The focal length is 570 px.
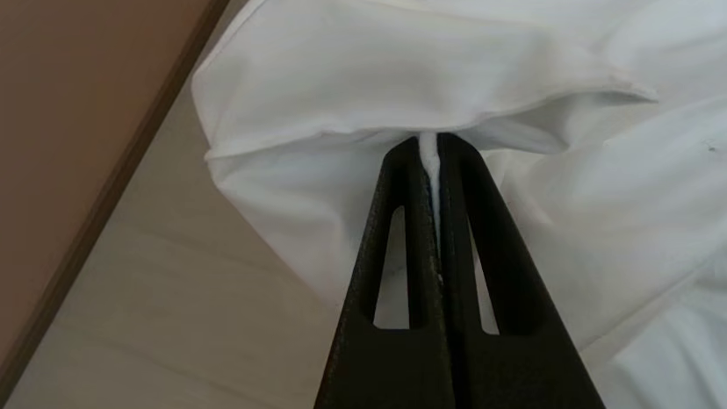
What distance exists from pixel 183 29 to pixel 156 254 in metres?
0.451

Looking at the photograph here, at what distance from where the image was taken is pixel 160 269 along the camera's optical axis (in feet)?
3.406

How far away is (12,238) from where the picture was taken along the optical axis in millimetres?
912

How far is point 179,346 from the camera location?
979 millimetres

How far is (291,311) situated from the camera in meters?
0.968

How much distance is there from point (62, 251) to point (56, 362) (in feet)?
0.620

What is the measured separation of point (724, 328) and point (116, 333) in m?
0.940

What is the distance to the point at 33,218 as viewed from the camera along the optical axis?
0.941m

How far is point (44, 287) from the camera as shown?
3.310 feet

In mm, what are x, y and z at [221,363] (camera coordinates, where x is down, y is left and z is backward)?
(260, 231, -954)

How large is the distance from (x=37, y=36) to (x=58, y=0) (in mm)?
65

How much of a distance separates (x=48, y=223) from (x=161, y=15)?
42.5 centimetres

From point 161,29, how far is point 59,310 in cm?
54.6

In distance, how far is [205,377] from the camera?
951 mm

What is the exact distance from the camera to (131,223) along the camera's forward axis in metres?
1.083

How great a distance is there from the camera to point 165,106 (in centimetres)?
114.9

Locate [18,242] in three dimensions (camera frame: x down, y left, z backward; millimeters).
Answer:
(60, 548, -926)

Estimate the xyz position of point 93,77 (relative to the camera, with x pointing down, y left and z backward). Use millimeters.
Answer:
(-214, 453, -963)
